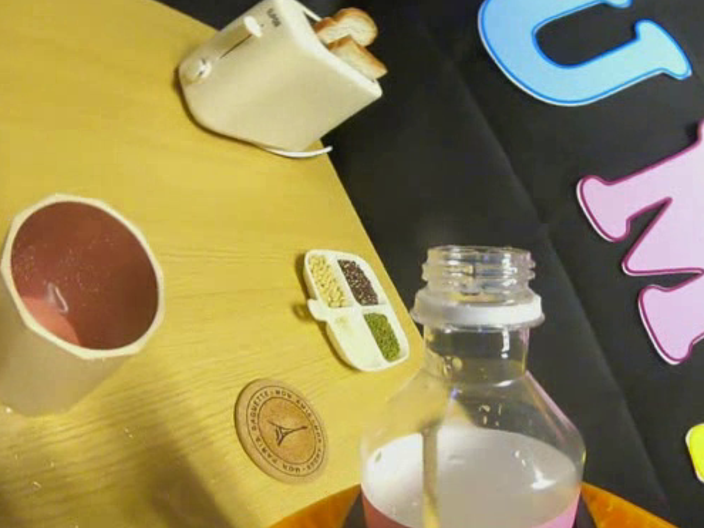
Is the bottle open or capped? Open, with no cap.
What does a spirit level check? Whether a surface is level or plumb.
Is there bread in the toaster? Yes, slices are sticking out.
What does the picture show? A clear bottle is held over a wooden table with a toaster, a cup, a divided dish and a round coaster, beside a black surface with colourful letters.
Depth check: which is nearer the camera, the coaster at (282,431) or the uncapped juice bottle at (472,477)? The uncapped juice bottle
